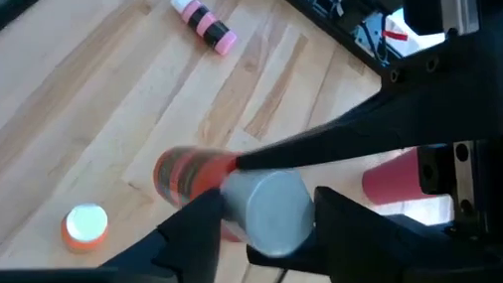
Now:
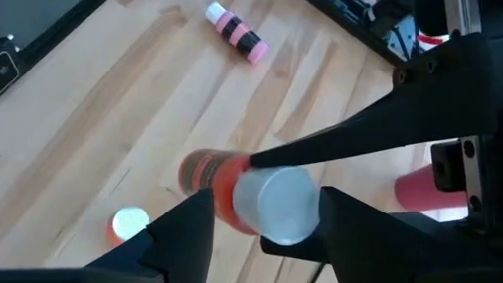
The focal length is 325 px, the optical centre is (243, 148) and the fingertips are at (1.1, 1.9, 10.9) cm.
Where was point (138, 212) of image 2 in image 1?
[95, 210]
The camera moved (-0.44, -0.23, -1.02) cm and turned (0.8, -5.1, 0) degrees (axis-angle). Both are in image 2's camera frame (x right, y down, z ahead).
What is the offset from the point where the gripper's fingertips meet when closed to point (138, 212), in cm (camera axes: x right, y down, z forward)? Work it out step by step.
Match in image 1: (95, 210)
Lens distortion: small
Corrected for the turn = (95, 210) rotated by (-0.8, 5.1, 0) degrees = (128, 212)
Disparity in x = 128 − 138 = -10 px
Pixels from centre = 128 − 243 = -115 px
Depth = (focal length × move right − pixels from centre × move ahead) / disparity = (325 × (-0.44) − (-115) × (-1.02)) / (-10) = (-143 − 117.3) / (-10) = -260.3 / (-10) = 26.0 cm
Right of the camera = (x − centre x) × depth / focal length = (138 − 243) × 26.0 / 325 = -8.4 cm
Down from the camera = (y − centre y) × depth / focal length = (212 − 148) × 26.0 / 325 = 5.1 cm
Offset = (right, down, depth) − fingertips = (-8.4, 5.1, 26.0) − (1.1, 1.9, 10.9) = (-9.5, 3.2, 15.1) cm
Between the fingers? no
